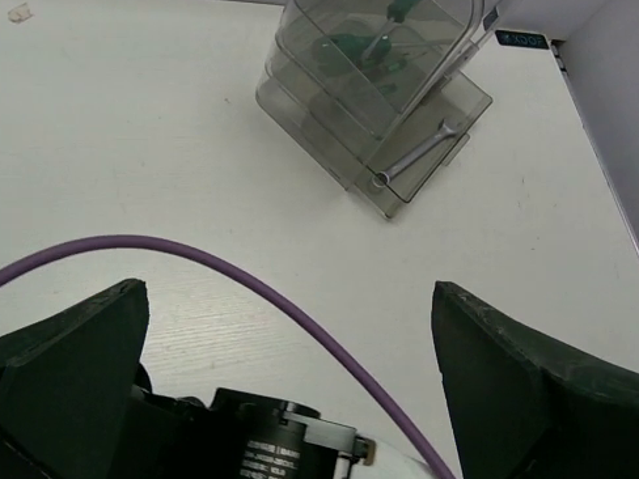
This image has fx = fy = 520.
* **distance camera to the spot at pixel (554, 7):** 0.859 meters
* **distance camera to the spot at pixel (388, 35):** 0.468 meters
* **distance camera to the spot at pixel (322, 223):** 0.630 meters
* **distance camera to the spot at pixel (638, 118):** 0.829 meters
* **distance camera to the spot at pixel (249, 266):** 0.579 meters
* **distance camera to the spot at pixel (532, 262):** 0.710 meters
